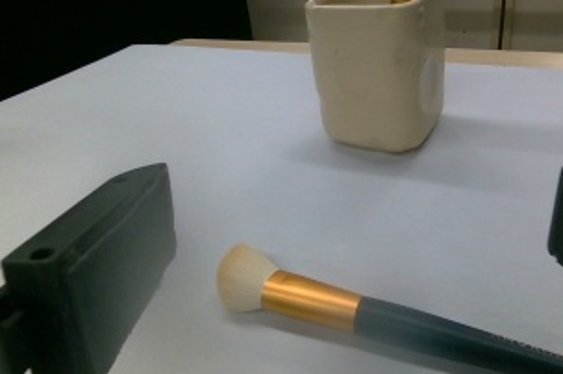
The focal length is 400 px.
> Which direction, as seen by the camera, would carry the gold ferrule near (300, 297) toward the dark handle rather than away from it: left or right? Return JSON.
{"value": "right"}
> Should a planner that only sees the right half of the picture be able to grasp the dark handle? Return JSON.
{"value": "yes"}
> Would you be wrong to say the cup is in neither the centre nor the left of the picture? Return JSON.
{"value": "no"}
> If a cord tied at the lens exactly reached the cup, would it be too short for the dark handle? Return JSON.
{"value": "no"}
